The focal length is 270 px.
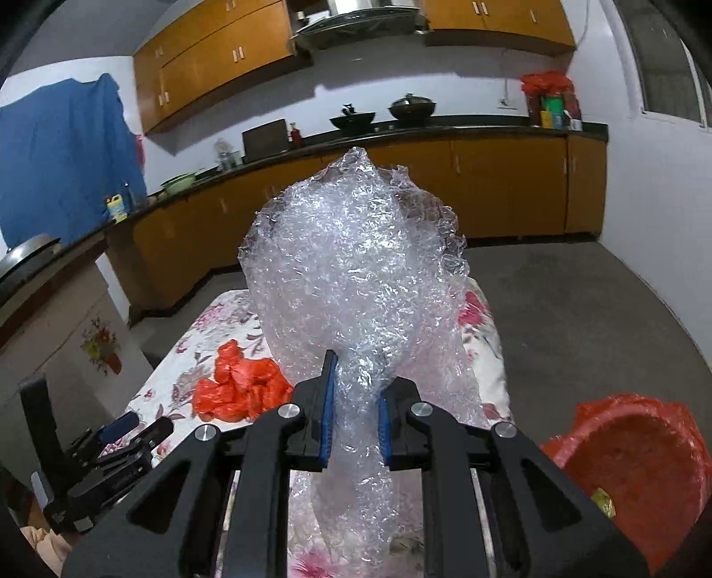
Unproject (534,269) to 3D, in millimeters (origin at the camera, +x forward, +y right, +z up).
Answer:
(1309, 1006, 109)

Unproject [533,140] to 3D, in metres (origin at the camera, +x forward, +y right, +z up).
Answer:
(1.186, 1.049, 0.872)

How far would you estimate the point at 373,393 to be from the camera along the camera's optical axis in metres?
0.09

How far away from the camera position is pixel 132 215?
128.0 centimetres

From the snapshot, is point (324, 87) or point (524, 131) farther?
point (324, 87)

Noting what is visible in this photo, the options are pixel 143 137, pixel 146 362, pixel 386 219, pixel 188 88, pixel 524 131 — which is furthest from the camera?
pixel 143 137

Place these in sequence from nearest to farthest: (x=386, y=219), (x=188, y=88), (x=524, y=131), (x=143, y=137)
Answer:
(x=386, y=219), (x=524, y=131), (x=188, y=88), (x=143, y=137)

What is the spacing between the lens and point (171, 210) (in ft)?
5.27

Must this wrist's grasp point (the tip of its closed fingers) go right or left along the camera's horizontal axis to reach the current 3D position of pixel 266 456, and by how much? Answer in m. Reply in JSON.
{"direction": "left", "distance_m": 0.023}

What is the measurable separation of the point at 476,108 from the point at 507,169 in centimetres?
69.9

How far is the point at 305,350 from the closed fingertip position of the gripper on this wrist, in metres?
0.03

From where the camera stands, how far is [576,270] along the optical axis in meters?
1.20

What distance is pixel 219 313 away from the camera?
0.54 metres

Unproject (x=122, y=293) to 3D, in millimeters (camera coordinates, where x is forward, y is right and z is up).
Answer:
(1623, -1885, -42)

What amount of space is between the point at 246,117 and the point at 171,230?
1.15 metres

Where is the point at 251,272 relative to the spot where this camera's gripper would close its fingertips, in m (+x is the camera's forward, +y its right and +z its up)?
(0.039, -0.068, 0.047)

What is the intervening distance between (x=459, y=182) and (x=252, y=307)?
1386mm

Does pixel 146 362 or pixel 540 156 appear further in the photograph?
pixel 540 156

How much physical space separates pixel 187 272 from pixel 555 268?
8.062ft

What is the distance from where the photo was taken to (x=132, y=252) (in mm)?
1386

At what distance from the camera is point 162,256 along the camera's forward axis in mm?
1551

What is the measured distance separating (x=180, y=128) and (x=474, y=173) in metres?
2.66

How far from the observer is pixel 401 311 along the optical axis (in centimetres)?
10.6

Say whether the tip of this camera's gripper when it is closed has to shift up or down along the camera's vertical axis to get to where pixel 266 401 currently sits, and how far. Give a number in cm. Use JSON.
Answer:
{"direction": "down", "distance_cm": 8.9}

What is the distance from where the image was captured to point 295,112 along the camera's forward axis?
5.985ft

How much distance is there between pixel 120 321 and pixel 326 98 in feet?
6.52

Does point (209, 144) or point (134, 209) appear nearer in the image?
point (134, 209)
